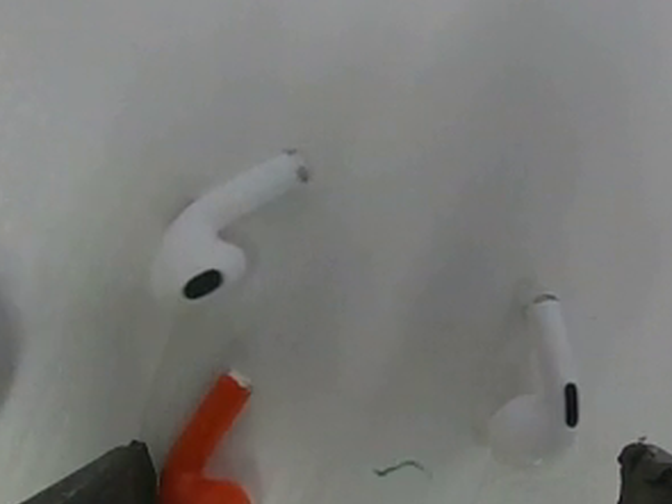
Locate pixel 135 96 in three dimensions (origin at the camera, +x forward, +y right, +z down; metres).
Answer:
(0.147, -0.032, -0.024)

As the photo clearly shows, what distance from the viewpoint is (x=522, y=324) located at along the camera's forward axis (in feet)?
0.537

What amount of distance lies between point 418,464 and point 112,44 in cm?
8.8

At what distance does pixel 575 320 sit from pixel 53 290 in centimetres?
9.3

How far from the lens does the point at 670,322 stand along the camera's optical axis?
170mm

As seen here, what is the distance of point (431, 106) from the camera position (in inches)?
6.17

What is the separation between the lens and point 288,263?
0.504 feet

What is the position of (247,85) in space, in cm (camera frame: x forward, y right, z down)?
(15.1, -1.4, -2.7)

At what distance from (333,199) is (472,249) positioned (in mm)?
27

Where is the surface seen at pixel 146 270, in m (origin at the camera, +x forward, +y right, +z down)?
(0.150, -0.031, 0.003)

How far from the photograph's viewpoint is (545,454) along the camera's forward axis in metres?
0.166

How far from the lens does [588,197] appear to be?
6.46 inches

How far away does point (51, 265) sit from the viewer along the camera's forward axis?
147 millimetres

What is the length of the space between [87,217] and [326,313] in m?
0.042

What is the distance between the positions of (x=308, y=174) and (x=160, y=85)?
0.089ft

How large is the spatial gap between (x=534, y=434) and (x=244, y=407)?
0.055 m

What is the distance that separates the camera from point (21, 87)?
0.144 m

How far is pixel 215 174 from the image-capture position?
151mm
